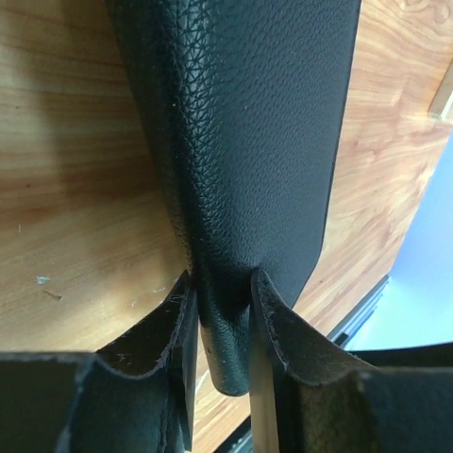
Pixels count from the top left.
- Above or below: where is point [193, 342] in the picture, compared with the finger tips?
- Below
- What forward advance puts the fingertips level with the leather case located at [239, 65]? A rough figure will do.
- 0.01 m
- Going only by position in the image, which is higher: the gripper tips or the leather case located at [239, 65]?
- The leather case located at [239, 65]
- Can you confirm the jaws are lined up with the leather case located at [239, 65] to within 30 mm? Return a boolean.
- False
